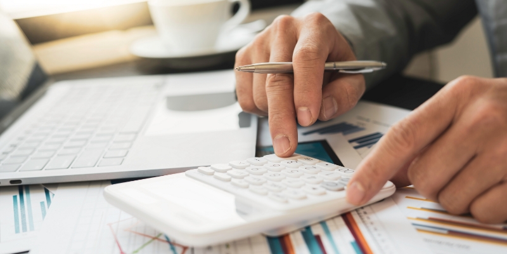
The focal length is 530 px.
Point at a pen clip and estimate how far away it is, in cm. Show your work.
Location: (357, 71)
Edge pixels: (338, 72), (374, 70)
Apparent size = √((374 − 338)² + (72 − 70)²) = 36 px
Physical size ≈ 3.0 cm
Depth = focal length × physical size ÷ apparent size = 530 × 3.0 ÷ 36 = 44.2 cm
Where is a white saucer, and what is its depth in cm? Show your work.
Location: (220, 47)
Edge pixels: (131, 53), (263, 28)
Apparent size = √((263 − 131)² + (53 − 28)²) = 134 px
Physical size ≈ 17.0 cm
Depth = focal length × physical size ÷ apparent size = 530 × 17.0 ÷ 134 = 67.2 cm
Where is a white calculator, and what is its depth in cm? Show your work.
Location: (239, 199)
Edge pixels: (109, 202), (393, 187)
Apparent size = √((393 − 109)² + (202 − 187)²) = 284 px
Physical size ≈ 16.7 cm
Depth = focal length × physical size ÷ apparent size = 530 × 16.7 ÷ 284 = 31.2 cm
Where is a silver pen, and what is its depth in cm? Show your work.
Location: (327, 67)
Edge pixels: (236, 68), (386, 65)
Apparent size = √((386 − 236)² + (68 − 65)²) = 150 px
Physical size ≈ 11.8 cm
Depth = focal length × physical size ÷ apparent size = 530 × 11.8 ÷ 150 = 41.7 cm
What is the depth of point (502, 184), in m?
0.306
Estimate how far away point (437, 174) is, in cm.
31.1
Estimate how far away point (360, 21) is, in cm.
51.5
